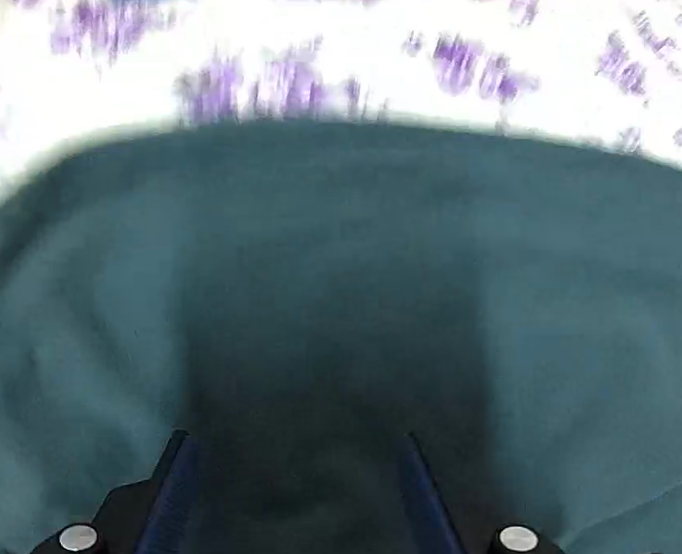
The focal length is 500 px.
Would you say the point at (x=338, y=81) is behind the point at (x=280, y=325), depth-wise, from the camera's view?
yes
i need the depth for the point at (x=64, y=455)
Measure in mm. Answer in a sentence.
From the lens, the point at (x=64, y=455) is about 108 mm away.
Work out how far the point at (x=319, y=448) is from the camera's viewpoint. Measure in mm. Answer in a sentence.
Judging by eye, the point at (x=319, y=448) is 125 mm from the camera.
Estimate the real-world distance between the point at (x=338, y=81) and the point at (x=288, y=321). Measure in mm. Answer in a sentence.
The segment joining the point at (x=338, y=81) and the point at (x=288, y=321) has a length of 102 mm.
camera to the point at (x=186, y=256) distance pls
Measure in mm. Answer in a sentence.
The point at (x=186, y=256) appears at a camera distance of 137 mm.
